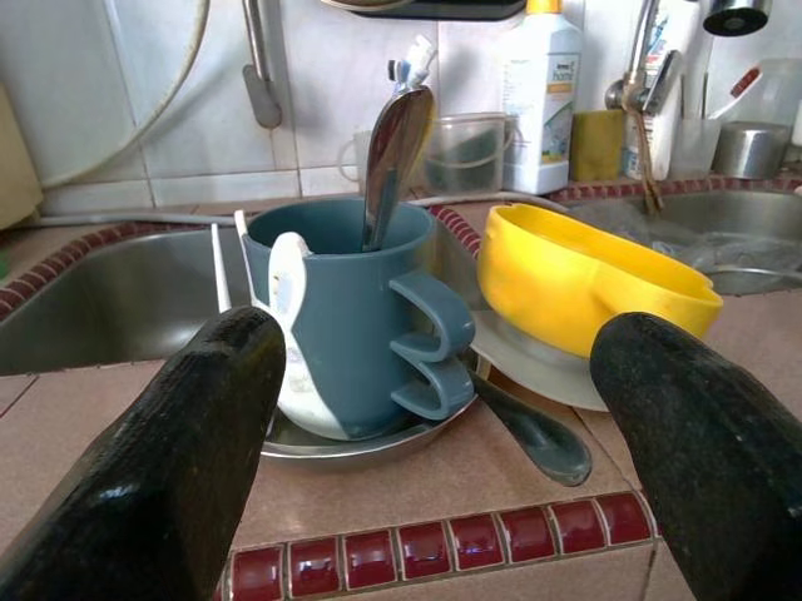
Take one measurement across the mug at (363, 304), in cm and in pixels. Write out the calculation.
Actual span ≈ 11.3 cm
Opposite edges: (340, 199), (390, 429)
Span in pixels = √((390 − 340)² + (429 − 199)²) = 235 px
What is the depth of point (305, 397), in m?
0.21
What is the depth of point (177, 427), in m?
0.06
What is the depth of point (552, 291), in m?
0.21
